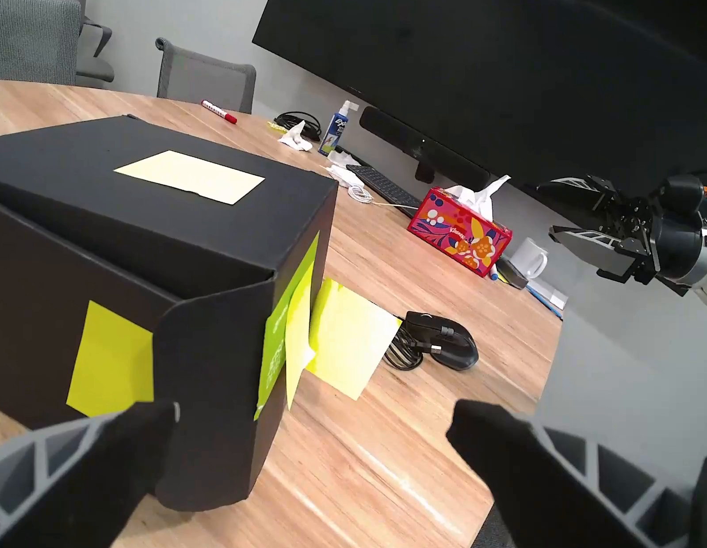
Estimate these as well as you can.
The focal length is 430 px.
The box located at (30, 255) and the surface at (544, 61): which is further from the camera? the surface at (544, 61)
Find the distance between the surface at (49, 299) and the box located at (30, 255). approximately 2.4 centimeters
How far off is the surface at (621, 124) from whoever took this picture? approximately 111.6 centimeters
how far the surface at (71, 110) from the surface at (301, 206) approximately 73.4 centimeters
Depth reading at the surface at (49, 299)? approximately 19.7 centimeters
